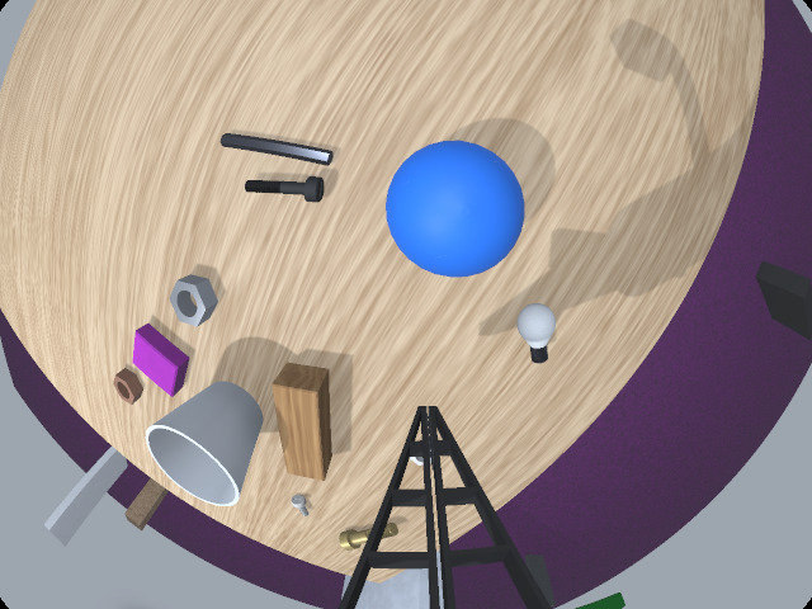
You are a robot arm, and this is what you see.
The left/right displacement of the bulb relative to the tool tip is 6.7 centimetres right.
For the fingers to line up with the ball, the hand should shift 0.7 centimetres right.
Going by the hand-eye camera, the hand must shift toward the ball up.
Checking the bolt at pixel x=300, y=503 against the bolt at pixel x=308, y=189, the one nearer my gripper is the bolt at pixel x=308, y=189.
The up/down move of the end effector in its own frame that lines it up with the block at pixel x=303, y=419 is 3.3 centimetres down.
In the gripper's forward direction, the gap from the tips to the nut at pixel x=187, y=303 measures 5.6 centimetres.
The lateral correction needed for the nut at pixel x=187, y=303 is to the left.
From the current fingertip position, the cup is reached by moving 13.7 centimetres left, 3.2 centimetres down and 0.2 centimetres forward.
